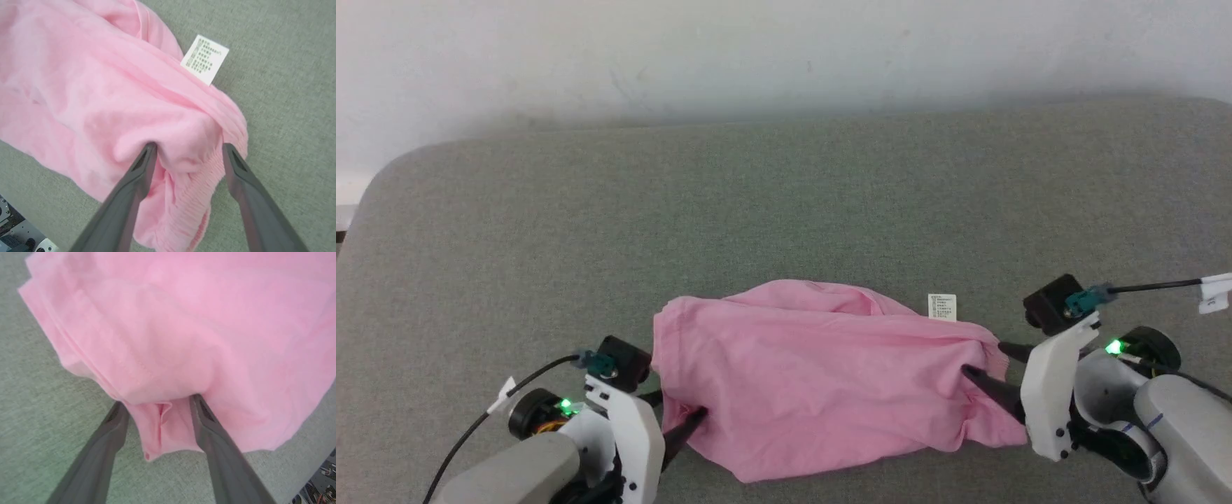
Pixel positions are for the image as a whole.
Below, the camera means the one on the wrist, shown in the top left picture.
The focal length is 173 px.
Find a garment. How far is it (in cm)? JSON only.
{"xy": [71, 87], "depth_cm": 14.1}
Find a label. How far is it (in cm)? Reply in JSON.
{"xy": [205, 59], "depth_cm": 12.4}
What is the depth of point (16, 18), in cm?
17.4
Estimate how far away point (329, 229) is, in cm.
12.3
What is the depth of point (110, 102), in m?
0.12
